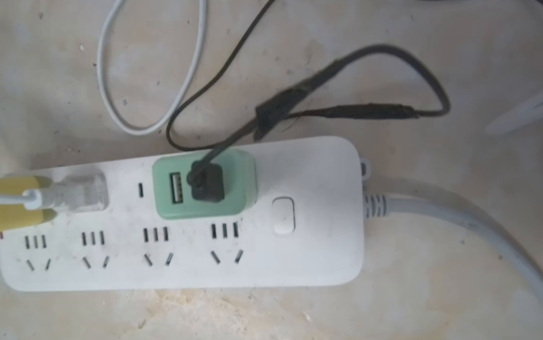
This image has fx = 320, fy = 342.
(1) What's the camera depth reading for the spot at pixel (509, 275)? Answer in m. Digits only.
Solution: 0.198
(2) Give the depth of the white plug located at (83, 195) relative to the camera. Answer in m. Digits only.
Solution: 0.164
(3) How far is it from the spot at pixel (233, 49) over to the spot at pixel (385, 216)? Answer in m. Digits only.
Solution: 0.127
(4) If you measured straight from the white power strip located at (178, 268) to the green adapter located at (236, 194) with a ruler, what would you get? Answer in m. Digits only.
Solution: 0.075
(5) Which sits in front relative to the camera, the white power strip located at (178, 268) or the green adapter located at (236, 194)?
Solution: green adapter
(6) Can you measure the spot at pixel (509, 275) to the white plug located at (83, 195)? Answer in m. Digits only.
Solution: 0.238
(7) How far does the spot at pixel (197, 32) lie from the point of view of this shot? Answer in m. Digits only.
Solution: 0.198
